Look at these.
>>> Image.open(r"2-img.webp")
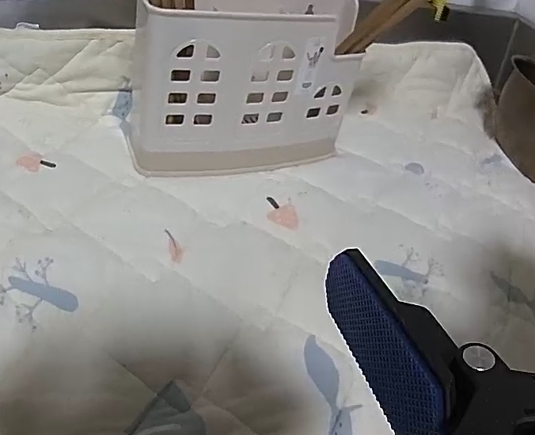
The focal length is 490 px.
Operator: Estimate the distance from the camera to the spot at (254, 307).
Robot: I'd say 0.316 metres.
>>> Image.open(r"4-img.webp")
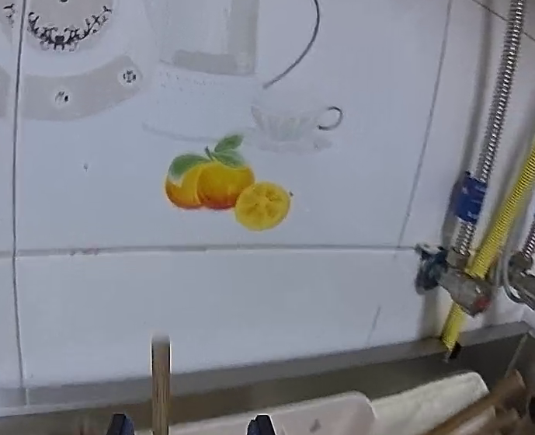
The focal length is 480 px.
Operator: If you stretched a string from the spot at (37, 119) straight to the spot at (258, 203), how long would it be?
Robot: Best guess: 0.168 metres.
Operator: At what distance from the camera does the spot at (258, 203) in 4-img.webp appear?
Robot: About 0.354 metres.
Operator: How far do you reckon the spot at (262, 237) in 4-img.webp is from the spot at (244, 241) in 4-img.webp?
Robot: It's about 0.016 metres.
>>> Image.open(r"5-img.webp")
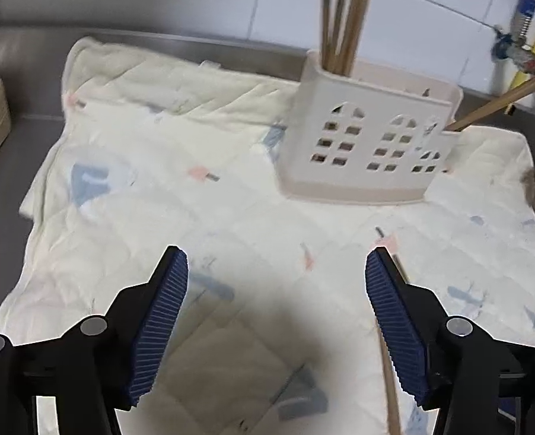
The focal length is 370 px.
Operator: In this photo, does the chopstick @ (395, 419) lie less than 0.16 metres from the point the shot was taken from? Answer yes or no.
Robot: No
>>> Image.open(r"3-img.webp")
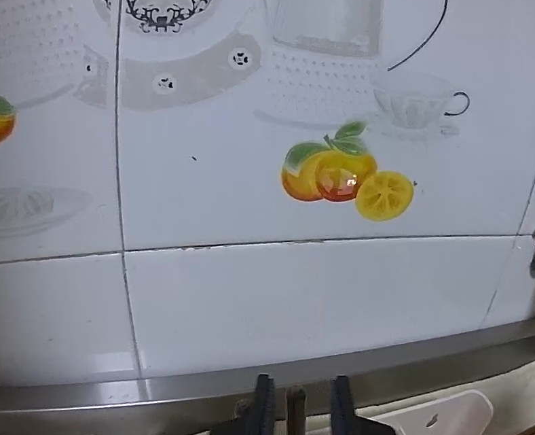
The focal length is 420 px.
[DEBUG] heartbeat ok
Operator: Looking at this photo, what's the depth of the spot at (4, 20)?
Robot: Approximately 0.176 metres.
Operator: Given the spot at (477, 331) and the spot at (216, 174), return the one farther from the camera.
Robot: That would be the spot at (477, 331).
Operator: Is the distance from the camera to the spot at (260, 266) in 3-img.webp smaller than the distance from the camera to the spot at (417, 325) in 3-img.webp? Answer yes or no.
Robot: Yes
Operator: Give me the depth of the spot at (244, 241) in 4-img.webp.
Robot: 0.360 metres.
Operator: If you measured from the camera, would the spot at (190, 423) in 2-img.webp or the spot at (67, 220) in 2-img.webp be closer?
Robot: The spot at (190, 423) in 2-img.webp.
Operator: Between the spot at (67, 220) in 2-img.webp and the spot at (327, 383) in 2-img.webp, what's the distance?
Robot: Just about 0.211 metres.
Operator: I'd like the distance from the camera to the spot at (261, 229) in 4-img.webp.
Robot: Somewhere near 0.364 metres.
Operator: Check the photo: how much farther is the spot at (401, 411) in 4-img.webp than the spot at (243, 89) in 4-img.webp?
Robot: Roughly 0.163 metres farther from the camera.
